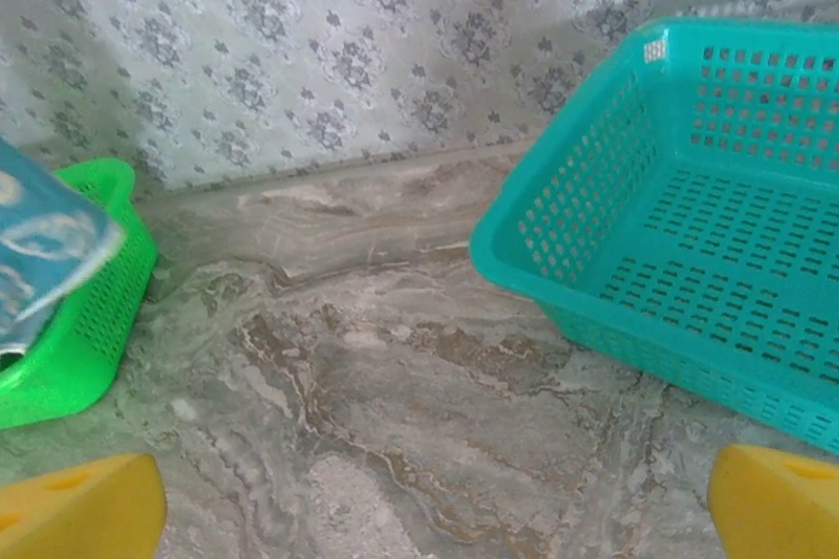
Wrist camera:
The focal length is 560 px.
Lining my fingers up with the teal basket at column 690, row 219 takes a sideways move of 19.3 centimeters right.
The forward distance from the fingertips along the tool axis to the teal basket at column 690, row 219 is 31.7 centimeters.
The sideways correction needed to align the end effector with the green basket at column 67, row 369 is 28.1 centimeters left.
The distance from the camera to the green basket at column 67, row 369 is 42.4 centimeters.
